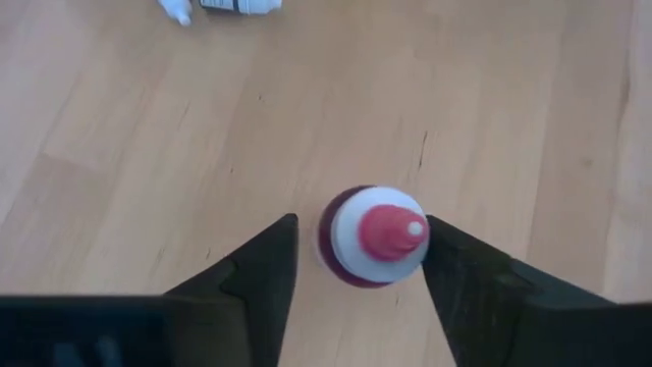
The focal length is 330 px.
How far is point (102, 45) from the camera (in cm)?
19.7
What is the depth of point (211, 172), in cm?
18.6
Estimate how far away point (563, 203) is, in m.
0.201
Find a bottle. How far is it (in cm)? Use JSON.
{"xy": [374, 229], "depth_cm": 8.9}
